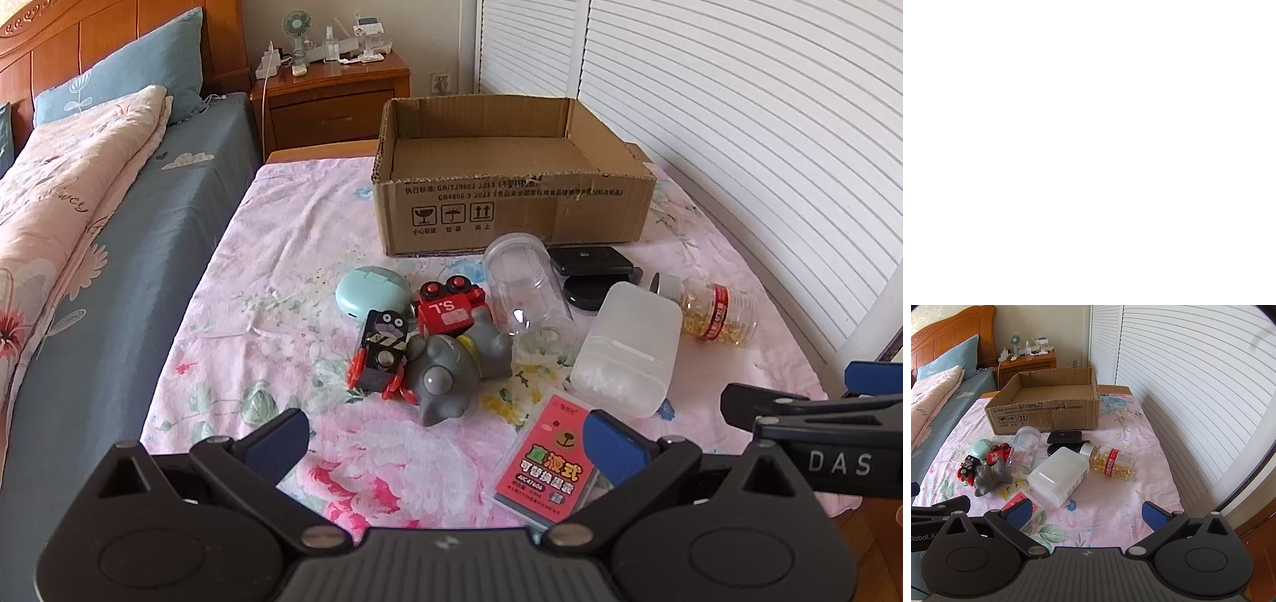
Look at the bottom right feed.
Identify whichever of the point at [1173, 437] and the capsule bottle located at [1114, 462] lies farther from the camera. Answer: The point at [1173, 437].
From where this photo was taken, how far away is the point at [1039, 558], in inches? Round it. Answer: 2 inches.
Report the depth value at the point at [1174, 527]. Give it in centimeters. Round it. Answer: 7 centimeters.
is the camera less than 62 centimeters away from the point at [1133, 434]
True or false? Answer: True.
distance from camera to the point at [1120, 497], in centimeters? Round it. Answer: 27 centimeters.
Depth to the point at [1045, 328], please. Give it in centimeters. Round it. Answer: 115 centimeters.
